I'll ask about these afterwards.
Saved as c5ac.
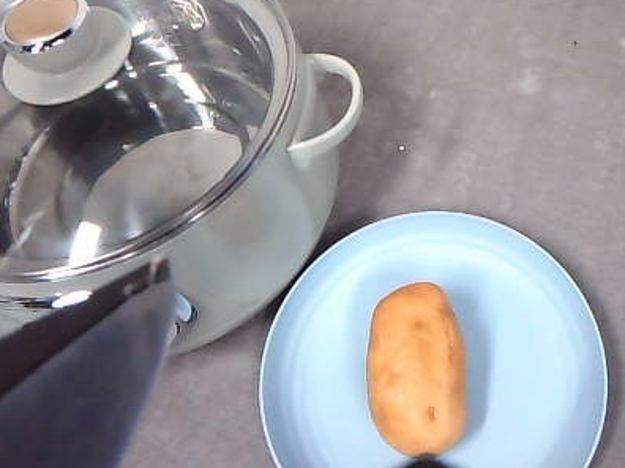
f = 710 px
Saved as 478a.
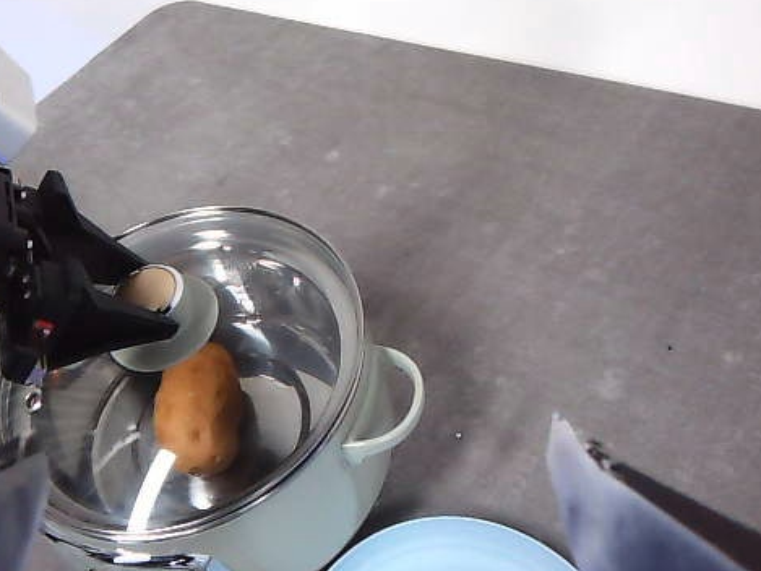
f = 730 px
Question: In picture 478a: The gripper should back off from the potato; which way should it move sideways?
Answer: right

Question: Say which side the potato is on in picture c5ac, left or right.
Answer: right

